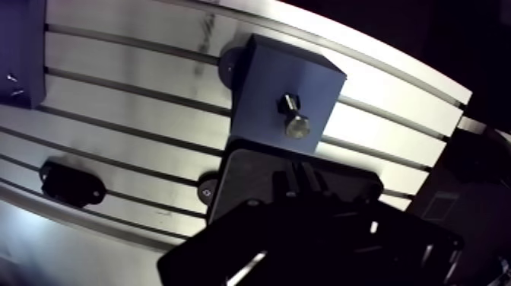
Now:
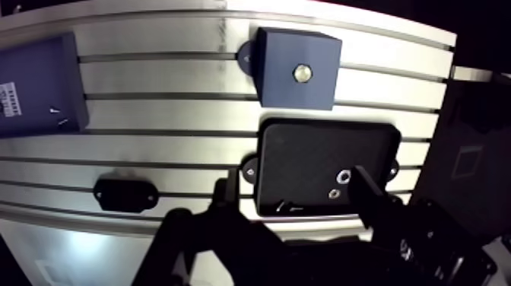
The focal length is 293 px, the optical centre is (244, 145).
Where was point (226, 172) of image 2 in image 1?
[180, 185]
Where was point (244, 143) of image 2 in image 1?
[206, 159]
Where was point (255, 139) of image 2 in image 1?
[219, 158]
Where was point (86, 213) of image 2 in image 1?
[29, 190]
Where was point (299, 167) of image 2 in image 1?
[263, 198]
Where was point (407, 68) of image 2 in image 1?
[409, 117]
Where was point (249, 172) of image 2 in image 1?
[206, 192]
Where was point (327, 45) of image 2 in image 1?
[327, 75]
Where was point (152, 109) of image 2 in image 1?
[112, 100]
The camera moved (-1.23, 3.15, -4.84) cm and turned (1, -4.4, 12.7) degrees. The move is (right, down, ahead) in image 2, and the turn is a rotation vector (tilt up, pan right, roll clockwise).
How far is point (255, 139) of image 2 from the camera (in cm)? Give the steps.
In image 1: (219, 158)
Lens distortion: small
With the camera's turn undone = (219, 158) rotated by (-1, 4.4, -12.7) degrees = (245, 166)
Disparity in y = 166 - 139 = 27 px
Pixels from centre = 166 - 145 = 21 px
Depth = (focal length * move down - pixels from centre * move ahead) / disparity = (293 * 3.15 - 21 * (-4.84)) / 27 = (922.95 - (-101.64)) / 27 = 1024.59 / 27 = 37.9 cm
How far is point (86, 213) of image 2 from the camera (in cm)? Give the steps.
In image 1: (29, 190)
Lens distortion: too large to triangulate
Depth: about 42.9 cm
